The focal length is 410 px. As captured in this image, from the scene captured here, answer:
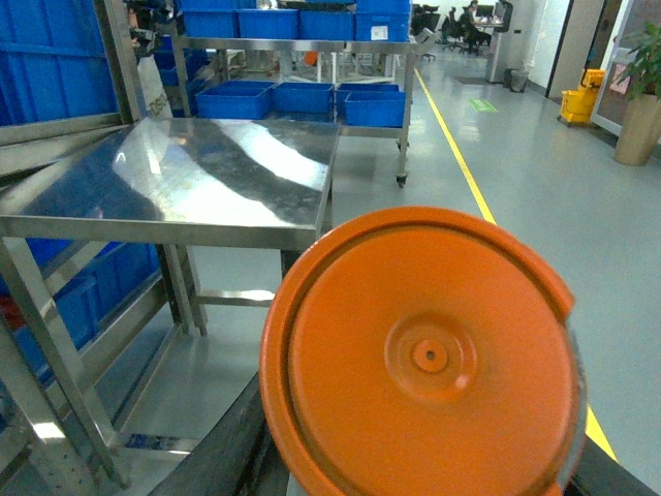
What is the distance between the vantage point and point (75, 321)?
102.4 cm

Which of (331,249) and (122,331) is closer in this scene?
(331,249)

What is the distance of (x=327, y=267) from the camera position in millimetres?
67

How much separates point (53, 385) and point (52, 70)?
27.13 inches

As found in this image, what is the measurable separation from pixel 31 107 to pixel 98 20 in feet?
0.94

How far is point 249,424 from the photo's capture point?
6.8 centimetres

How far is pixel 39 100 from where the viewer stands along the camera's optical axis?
876mm

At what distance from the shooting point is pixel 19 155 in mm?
751

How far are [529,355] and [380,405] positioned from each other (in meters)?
0.03

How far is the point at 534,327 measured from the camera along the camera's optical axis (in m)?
0.07

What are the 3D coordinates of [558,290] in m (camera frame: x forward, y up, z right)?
(0.065, -0.005, 0.035)

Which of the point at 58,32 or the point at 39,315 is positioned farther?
the point at 58,32

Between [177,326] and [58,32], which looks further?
[177,326]

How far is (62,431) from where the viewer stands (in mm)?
861

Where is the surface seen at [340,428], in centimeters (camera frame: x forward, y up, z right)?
(6.4, -2.6, 0.0)

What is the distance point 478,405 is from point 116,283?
4.464 feet

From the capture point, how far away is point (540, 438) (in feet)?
0.21
